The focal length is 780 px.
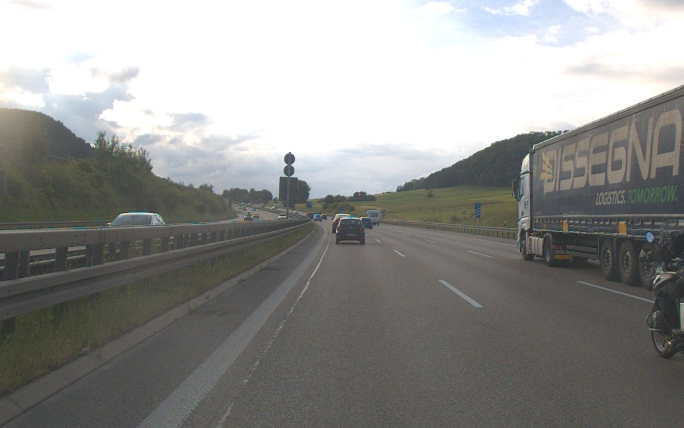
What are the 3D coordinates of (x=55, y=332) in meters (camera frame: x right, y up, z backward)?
(-3.15, -1.24, -8.74)

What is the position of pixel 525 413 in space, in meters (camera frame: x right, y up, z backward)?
(1.47, -1.52, -6.23)

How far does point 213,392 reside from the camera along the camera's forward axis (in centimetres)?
693

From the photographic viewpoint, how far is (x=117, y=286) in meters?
10.2

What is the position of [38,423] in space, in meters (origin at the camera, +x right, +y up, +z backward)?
(-2.22, -1.46, -5.82)

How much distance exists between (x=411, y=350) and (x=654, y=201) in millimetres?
9457

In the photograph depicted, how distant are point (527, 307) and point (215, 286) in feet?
19.9

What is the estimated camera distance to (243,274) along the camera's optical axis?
19.6 m

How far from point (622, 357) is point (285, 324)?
15.7ft

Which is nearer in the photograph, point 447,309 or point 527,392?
point 527,392

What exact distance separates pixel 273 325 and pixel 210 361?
287 cm

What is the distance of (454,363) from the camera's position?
8357 millimetres

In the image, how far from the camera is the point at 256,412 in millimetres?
6281

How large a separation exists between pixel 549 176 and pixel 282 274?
986cm

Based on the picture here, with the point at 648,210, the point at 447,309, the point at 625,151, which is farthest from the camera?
the point at 625,151

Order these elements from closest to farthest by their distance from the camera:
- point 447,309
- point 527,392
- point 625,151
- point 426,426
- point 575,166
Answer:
point 426,426 → point 527,392 → point 447,309 → point 625,151 → point 575,166

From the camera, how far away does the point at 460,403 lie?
652 cm

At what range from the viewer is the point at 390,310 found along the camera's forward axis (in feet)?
43.1

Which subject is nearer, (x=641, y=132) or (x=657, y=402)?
(x=657, y=402)

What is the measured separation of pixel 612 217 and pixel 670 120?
3891mm

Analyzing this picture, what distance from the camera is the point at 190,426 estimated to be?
5807mm

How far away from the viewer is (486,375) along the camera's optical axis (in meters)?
7.72
